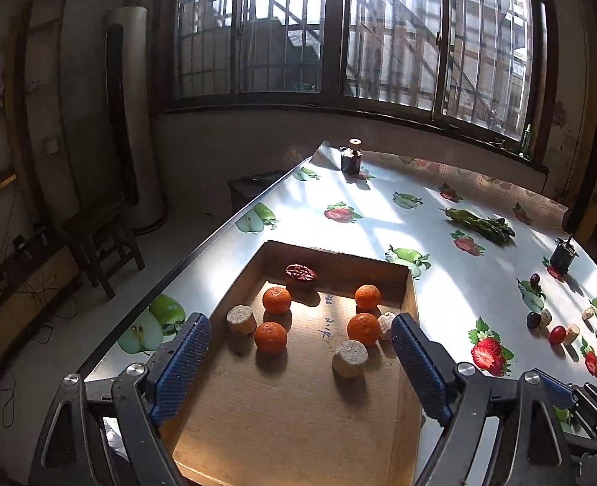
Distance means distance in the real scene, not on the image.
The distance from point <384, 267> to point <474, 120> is one hundred thirty-nine centimetres.
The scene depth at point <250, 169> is one hundred sixty-two centimetres.
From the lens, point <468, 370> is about seven centimetres away.
